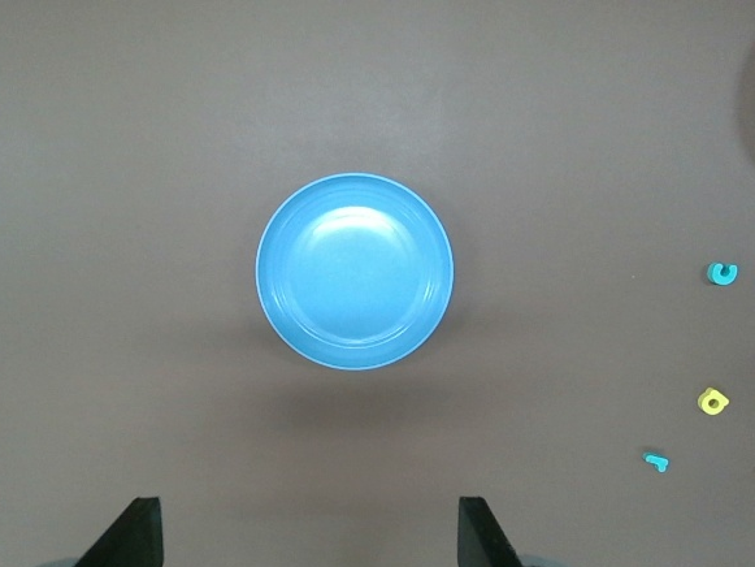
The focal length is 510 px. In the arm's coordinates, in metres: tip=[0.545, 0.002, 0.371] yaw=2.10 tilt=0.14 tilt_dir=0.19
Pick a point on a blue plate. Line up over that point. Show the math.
Blue plate: at (355, 272)
Spot straight below the gripper: (350, 297)
Error right in the image ≈ 0.005 m
Error up in the image ≈ 0.027 m
Image right, in the arm's axes = (cos(yaw), sin(yaw)) = (cos(2.10), sin(2.10)) = (-0.505, 0.863)
Image up, in the arm's axes = (-sin(yaw), cos(yaw)) = (-0.863, -0.505)
Move = error right × image right + error up × image up = 0.005 × (-0.505, 0.863) + 0.027 × (-0.863, -0.505) = (-0.026, -0.009) m
New position = tip + move = (0.545, 0.002) + (-0.026, -0.009) = (0.519, -0.007) m
Distance to move = √((-0.026)² + (-0.009)²) = 0.028 m
Lined up before the move (within 0.02 m)? 0.028 ≥ 0.02, so no
